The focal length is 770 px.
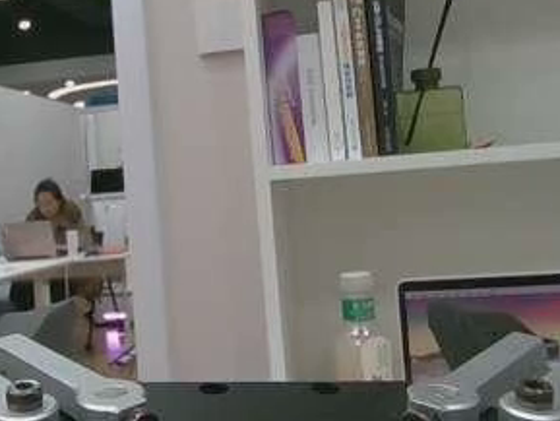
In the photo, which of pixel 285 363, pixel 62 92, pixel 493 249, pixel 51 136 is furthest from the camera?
pixel 62 92

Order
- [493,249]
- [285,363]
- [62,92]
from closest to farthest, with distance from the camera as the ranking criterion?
[285,363], [493,249], [62,92]

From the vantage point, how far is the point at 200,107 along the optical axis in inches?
46.94

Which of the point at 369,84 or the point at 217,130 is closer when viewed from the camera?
the point at 369,84

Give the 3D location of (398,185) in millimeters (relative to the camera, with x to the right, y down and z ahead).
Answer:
(173, -39, 1164)

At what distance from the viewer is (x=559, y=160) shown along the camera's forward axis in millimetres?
1143

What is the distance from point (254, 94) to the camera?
36.82 inches

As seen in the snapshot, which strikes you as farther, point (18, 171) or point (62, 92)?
point (62, 92)

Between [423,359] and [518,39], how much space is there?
1.795 feet

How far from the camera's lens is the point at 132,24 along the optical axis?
3.885ft

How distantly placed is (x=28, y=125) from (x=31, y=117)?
65mm

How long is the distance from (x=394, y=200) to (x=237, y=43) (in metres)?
0.338

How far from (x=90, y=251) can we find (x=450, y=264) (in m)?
3.466

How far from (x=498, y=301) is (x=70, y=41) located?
5915mm

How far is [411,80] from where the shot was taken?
3.427 feet

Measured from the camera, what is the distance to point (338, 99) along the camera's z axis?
3.215 ft

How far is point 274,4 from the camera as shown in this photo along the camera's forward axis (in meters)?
1.164

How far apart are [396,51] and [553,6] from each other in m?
0.268

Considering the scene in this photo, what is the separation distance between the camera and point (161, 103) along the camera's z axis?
119.8cm

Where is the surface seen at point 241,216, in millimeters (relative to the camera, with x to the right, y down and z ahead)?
(-62, 8, 1195)

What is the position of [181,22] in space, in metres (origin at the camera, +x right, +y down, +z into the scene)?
(-0.157, -0.298, 1.188)

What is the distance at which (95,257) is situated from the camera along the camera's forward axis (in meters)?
4.042

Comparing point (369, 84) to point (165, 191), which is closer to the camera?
point (369, 84)
